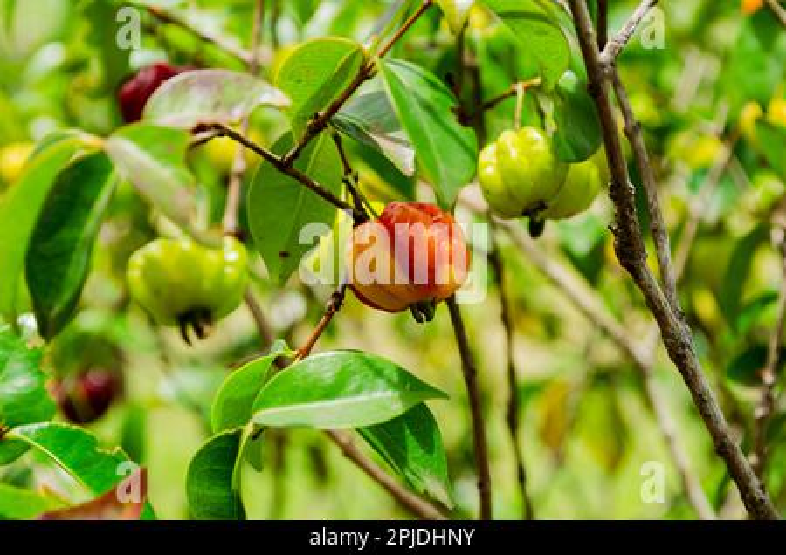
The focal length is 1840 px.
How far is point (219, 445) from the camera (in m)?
0.348
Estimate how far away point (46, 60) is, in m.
0.612
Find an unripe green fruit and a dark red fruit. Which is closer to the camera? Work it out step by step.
Unripe green fruit: pixel (187, 281), depth ≈ 39.8 cm
Dark red fruit: pixel (144, 88), depth ≈ 47.4 cm
Depths: 39.8 < 47.4
Closer to the camera: unripe green fruit
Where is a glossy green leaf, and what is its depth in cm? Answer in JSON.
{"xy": [339, 391], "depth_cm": 34.1}
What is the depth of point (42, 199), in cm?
32.0
